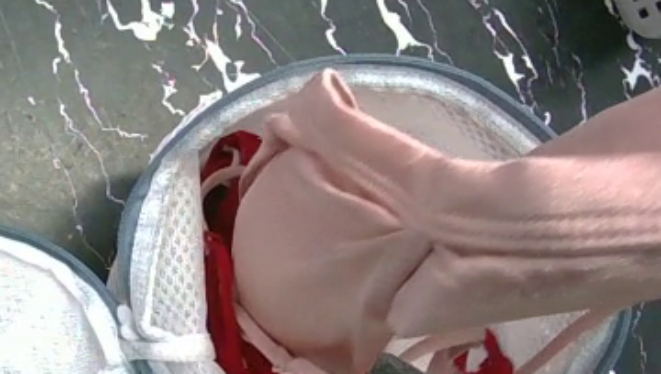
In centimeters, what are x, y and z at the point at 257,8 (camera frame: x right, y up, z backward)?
(-3.7, 8.6, -39.5)

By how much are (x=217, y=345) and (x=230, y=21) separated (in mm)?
177

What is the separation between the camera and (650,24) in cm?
49.5

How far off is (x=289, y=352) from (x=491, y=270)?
12.5 centimetres

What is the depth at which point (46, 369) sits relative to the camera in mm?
266

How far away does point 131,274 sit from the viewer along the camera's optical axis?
10.08 inches

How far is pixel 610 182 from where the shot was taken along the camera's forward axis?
5.46 inches

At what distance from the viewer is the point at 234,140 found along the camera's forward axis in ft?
0.888

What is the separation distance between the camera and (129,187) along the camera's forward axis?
0.349 metres

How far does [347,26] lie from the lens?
1.375ft

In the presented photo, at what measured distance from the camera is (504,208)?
147 millimetres

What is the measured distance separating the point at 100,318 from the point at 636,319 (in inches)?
12.88

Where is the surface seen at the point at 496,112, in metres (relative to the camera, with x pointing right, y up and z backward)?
(0.052, 0.023, -0.277)

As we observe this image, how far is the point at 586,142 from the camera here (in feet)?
0.514

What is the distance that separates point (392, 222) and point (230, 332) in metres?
0.110

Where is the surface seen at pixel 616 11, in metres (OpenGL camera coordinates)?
(0.159, 0.099, -0.511)

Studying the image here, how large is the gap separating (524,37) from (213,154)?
10.13 inches
